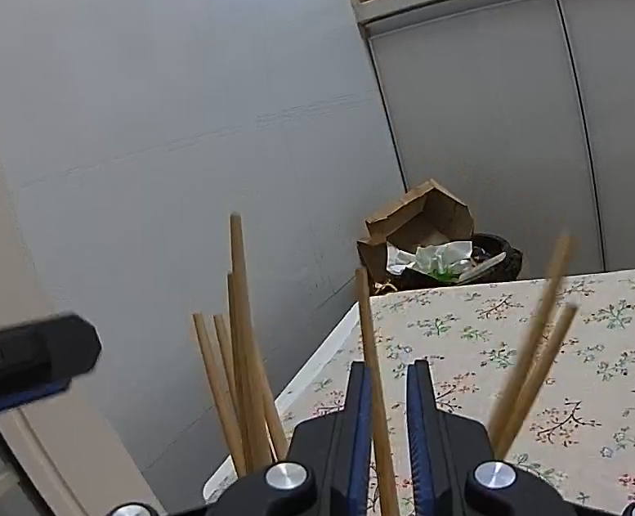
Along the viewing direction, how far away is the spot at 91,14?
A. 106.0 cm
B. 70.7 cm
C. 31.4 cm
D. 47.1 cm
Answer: D
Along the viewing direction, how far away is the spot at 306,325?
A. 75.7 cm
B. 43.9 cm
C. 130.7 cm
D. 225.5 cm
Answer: A
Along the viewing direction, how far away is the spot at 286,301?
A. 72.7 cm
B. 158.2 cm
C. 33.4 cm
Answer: A
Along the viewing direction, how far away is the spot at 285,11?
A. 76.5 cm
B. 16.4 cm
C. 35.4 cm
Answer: A
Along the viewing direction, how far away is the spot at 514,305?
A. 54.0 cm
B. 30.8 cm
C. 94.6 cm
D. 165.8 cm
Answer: A
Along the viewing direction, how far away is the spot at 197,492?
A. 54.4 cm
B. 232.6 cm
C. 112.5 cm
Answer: A
